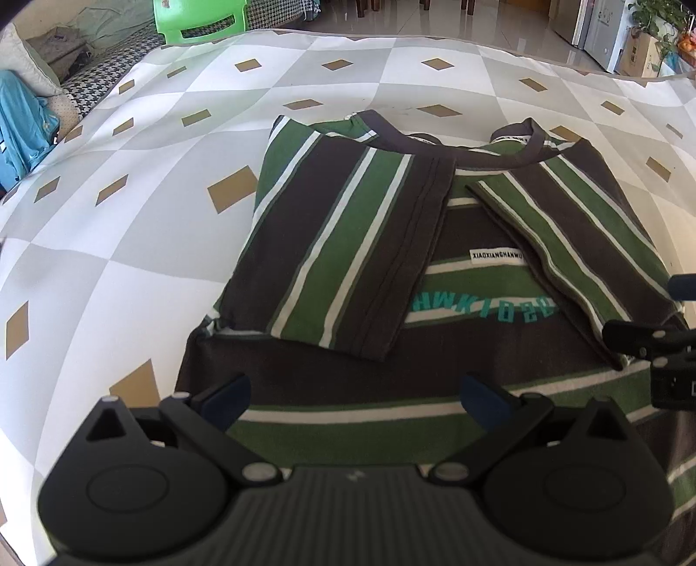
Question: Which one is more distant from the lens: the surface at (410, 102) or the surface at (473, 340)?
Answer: surface at (410, 102)

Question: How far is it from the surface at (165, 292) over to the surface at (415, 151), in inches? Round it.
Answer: 9

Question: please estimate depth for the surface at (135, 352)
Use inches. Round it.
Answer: 7

